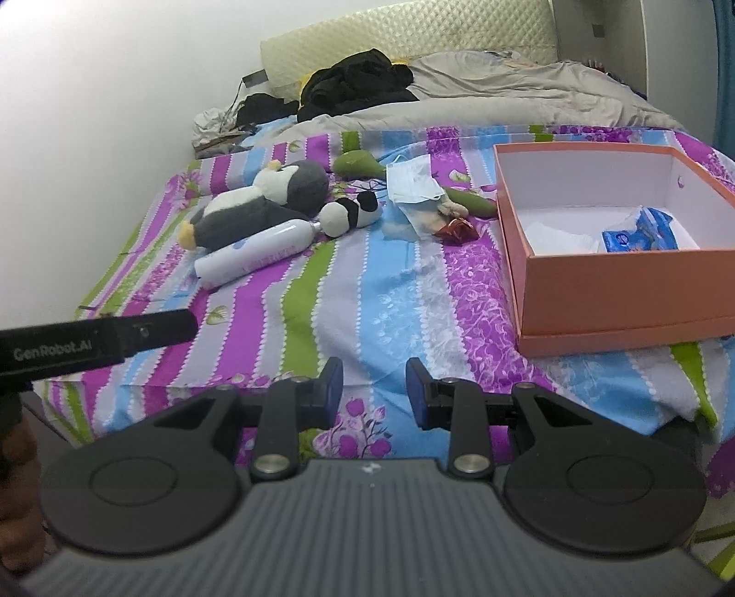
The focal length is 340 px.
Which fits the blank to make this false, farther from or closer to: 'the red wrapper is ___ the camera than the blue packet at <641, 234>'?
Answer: closer to
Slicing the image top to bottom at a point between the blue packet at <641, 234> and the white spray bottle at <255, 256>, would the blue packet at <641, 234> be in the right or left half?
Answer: right
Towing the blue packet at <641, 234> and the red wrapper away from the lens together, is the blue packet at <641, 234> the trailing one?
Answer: yes
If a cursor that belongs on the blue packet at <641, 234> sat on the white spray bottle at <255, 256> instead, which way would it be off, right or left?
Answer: left
